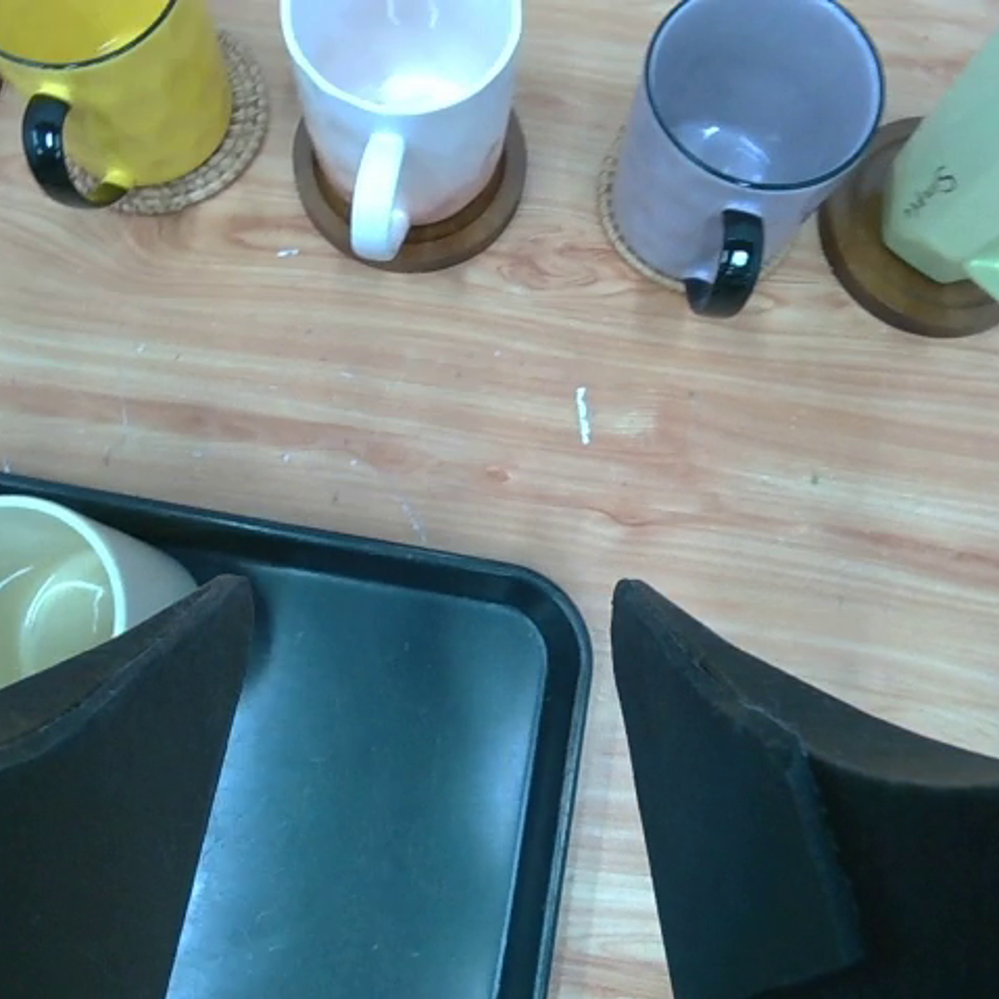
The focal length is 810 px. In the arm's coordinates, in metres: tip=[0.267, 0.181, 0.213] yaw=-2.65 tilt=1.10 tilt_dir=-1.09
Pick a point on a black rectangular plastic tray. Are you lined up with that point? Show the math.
Black rectangular plastic tray: pixel (382, 856)
Where the gripper would land, going straight down: (436, 652)
Offset right in the picture ≈ -0.020 m
Offset up in the picture ≈ -0.081 m
Picture right, in the arm's axes = (cos(yaw), sin(yaw)) = (cos(-2.65), sin(-2.65)) = (-0.882, -0.472)
Picture up, in the arm's axes = (-sin(yaw), cos(yaw)) = (0.472, -0.882)
Move = offset right · picture right + offset up · picture up = -0.020 · (-0.882, -0.472) + (-0.081) · (0.472, -0.882) = (-0.021, 0.081) m
New position = tip + move = (0.267, 0.181) + (-0.021, 0.081) = (0.246, 0.262) m
Distance to move = √((-0.021)² + 0.081²) = 0.084 m
Lined up (within 0.02 m)? 0.084 ≥ 0.02, so no
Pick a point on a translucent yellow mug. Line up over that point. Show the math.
Translucent yellow mug: pixel (124, 78)
Where the gripper would land, going straight down: (436, 652)
Offset right in the picture ≈ -0.119 m
Offset up in the picture ≈ 0.206 m
Picture right, in the arm's axes = (cos(yaw), sin(yaw)) = (cos(-2.65), sin(-2.65)) = (-0.882, -0.472)
Picture up, in the arm's axes = (-sin(yaw), cos(yaw)) = (0.472, -0.882)
Move = offset right · picture right + offset up · picture up = -0.119 · (-0.882, -0.472) + 0.206 · (0.472, -0.882) = (0.202, -0.126) m
New position = tip + move = (0.267, 0.181) + (0.202, -0.126) = (0.469, 0.055) m
Distance to move = √(0.202² + (-0.126)²) = 0.238 m
Already lined up (within 0.02 m)? 0.238 ≥ 0.02, so no
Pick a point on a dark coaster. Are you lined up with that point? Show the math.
Dark coaster: pixel (924, 307)
Where the gripper would land, going straight down: (436, 652)
Offset right in the picture ≈ 0.222 m
Offset up in the picture ≈ 0.156 m
Picture right, in the arm's axes = (cos(yaw), sin(yaw)) = (cos(-2.65), sin(-2.65)) = (-0.882, -0.472)
Picture up, in the arm's axes = (-sin(yaw), cos(yaw)) = (0.472, -0.882)
Move = offset right · picture right + offset up · picture up = 0.222 · (-0.882, -0.472) + 0.156 · (0.472, -0.882) = (-0.122, -0.242) m
New position = tip + move = (0.267, 0.181) + (-0.122, -0.242) = (0.145, -0.061) m
Distance to move = √((-0.122)² + (-0.242)²) = 0.271 m
Lined up (within 0.02 m)? 0.271 ≥ 0.02, so no
